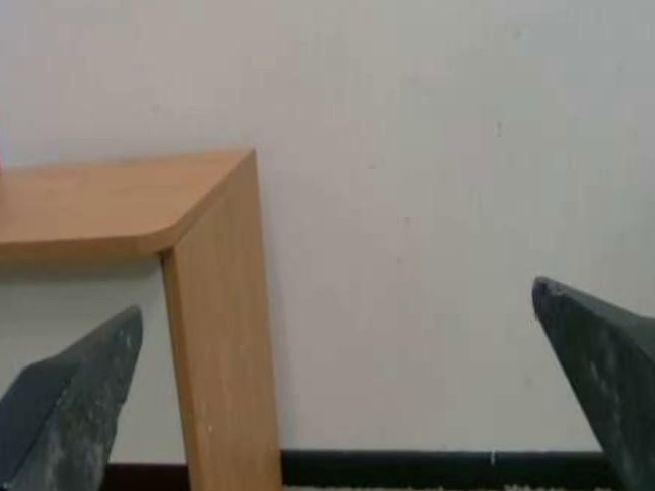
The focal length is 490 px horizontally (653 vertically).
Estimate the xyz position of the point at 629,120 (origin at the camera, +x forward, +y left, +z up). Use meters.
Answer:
(0.713, -0.426, 0.132)

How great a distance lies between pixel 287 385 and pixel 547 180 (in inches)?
18.54

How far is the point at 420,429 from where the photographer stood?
842mm

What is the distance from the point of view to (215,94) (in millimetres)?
715

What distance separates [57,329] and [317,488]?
569 millimetres

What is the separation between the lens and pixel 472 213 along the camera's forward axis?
29.53 inches

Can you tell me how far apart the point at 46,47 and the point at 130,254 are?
48.6cm

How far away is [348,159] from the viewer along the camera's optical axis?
0.733m

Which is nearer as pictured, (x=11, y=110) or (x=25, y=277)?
(x=25, y=277)

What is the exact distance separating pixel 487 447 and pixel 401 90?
1.572 feet

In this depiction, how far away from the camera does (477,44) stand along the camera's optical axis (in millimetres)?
695

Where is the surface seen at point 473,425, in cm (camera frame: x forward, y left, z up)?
(83.7, -24.6, -22.9)

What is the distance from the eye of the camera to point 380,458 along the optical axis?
85.3 centimetres

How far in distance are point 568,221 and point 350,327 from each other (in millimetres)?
351

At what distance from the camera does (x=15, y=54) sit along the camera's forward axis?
27.90 inches

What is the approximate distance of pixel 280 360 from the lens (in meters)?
0.812

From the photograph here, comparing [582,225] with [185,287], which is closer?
[185,287]

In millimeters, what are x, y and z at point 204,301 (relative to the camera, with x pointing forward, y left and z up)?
(442, 114, -39)

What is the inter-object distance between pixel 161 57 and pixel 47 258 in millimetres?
394

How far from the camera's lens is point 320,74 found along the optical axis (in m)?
0.706
